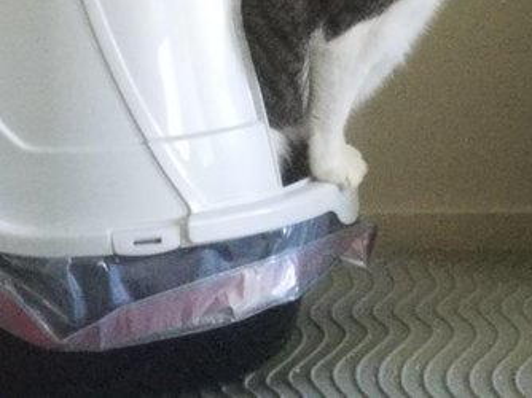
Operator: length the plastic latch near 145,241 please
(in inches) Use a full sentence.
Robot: The object referred to as the plastic latch near 145,241 is roughly 2.0 inches long.
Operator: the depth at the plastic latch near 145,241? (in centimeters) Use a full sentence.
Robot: Looking through the camera, the plastic latch near 145,241 is about 135.5 centimeters away.
